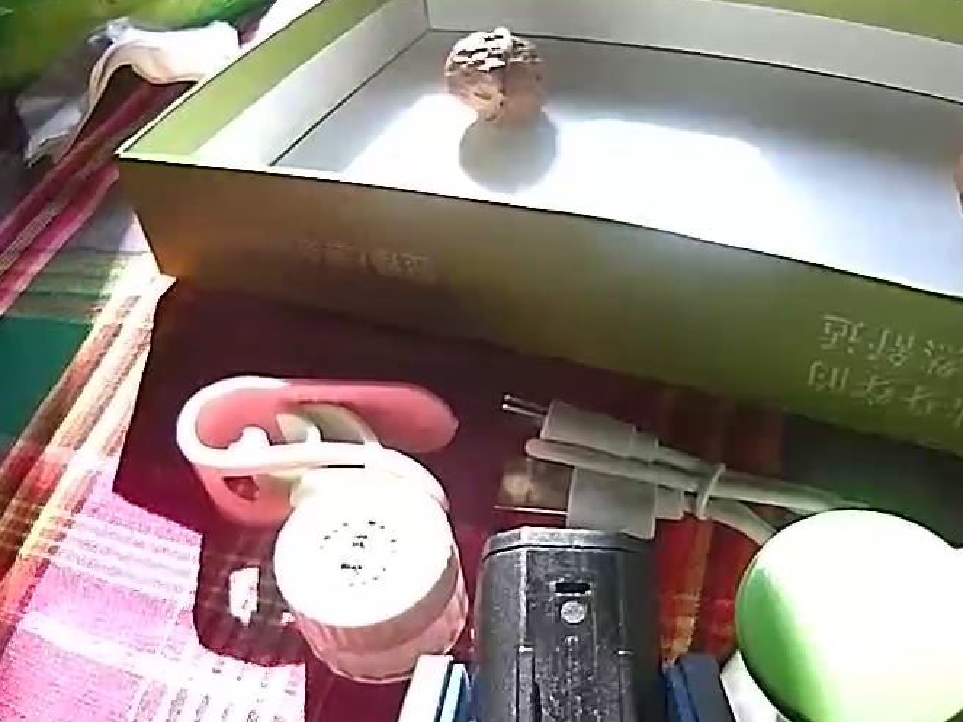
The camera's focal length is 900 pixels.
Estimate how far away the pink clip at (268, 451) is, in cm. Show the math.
Real size ~ 4.4 cm
Edges: (180, 451), (432, 451)
Size in pixels = 432 - 180 = 252 px
Depth = focal length * real size / size in pixels = 900 * 4.4 / 252 = 15.7 cm
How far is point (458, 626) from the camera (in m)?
0.132
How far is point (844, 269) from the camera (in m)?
0.131
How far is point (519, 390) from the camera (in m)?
0.170
